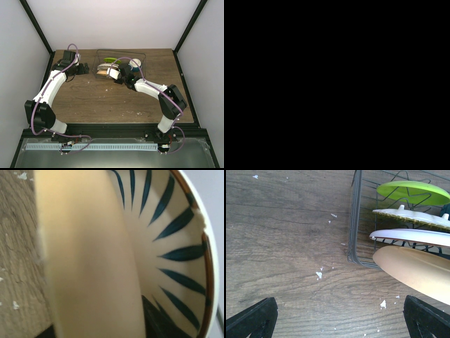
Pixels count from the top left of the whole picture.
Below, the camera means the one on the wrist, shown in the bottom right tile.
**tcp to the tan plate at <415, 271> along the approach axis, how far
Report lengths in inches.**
2.9

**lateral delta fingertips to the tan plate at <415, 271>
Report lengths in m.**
right by 0.094

